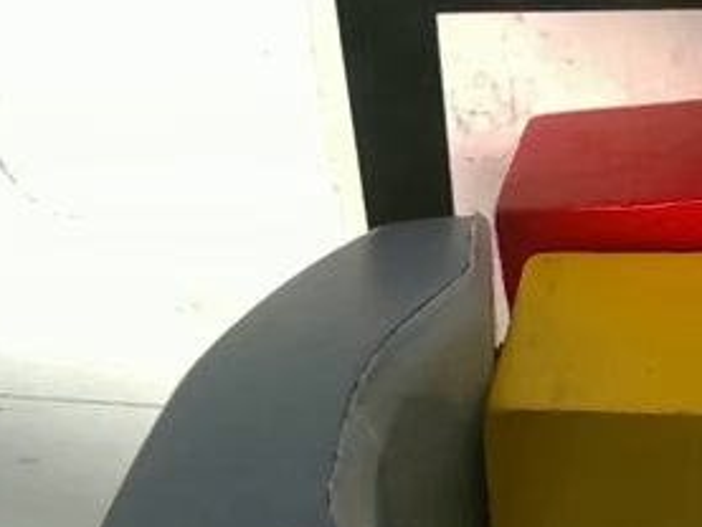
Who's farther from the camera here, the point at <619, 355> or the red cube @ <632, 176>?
red cube @ <632, 176>
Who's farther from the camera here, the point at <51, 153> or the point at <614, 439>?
point at <51, 153>
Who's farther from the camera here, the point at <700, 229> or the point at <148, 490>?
point at <700, 229>
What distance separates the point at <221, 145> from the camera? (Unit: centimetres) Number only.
20.1
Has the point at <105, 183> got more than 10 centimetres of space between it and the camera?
yes
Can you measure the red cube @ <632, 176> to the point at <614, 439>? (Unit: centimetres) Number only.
5.3
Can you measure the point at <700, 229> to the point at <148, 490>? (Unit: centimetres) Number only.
8.6
